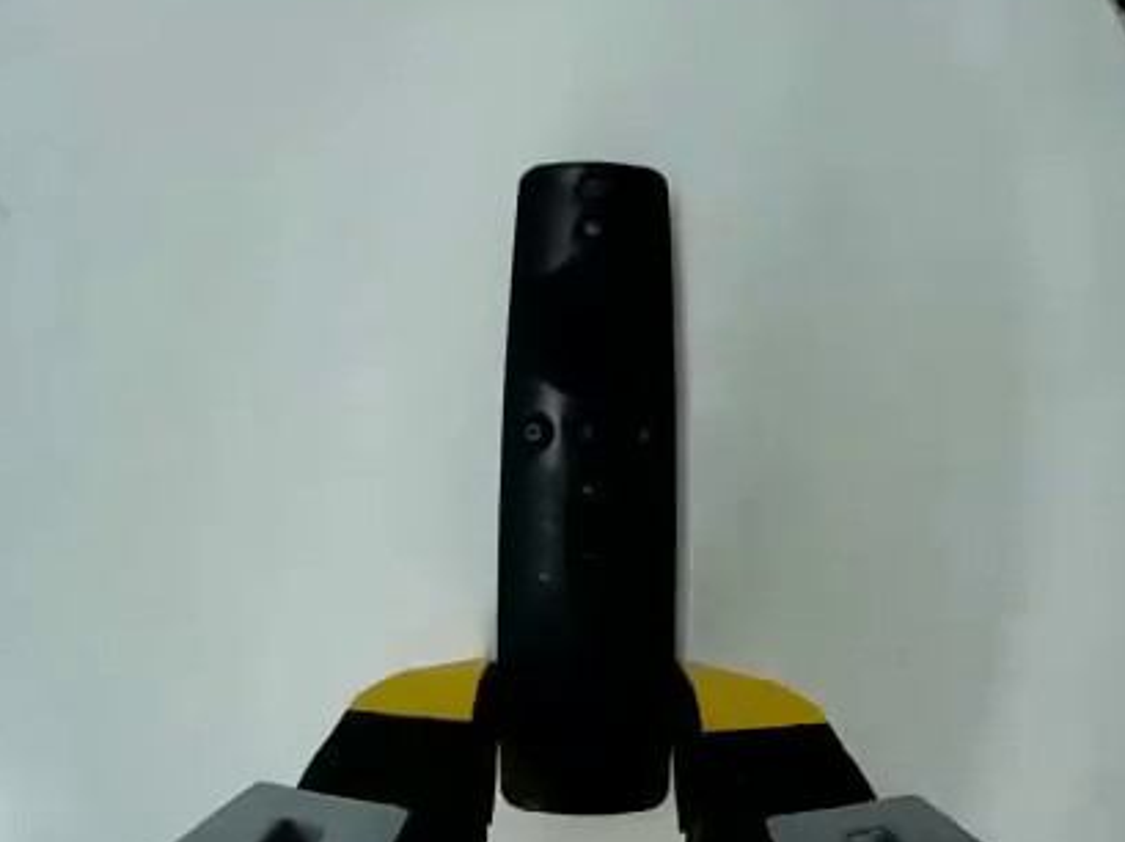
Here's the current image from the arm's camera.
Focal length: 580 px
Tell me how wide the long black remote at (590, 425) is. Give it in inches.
~1.4 in
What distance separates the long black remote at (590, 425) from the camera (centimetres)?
~11.3 cm
